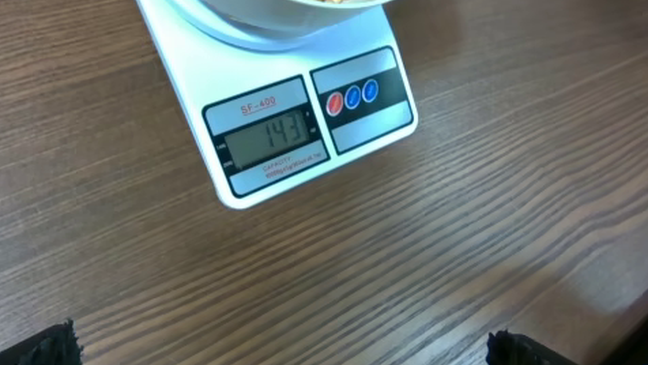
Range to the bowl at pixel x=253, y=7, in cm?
19.9

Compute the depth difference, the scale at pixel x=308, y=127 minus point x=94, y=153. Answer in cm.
3.8

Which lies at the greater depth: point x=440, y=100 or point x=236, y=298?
point x=440, y=100

